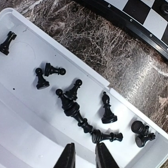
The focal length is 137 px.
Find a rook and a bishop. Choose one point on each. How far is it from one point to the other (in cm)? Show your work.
Rook: at (6, 44), depth ≈ 14.3 cm
Bishop: at (107, 107), depth ≈ 15.6 cm
Offset across the image ≈ 14.2 cm
Depth offset = 15.6 − 14.3 = 1.3 cm
Straight-line distance = √(offset across the image² + depth offset²) = √(14.2² + 1.3²) = 14.3 cm
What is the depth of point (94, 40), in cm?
16.5
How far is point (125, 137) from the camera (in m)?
0.170
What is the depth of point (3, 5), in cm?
15.3
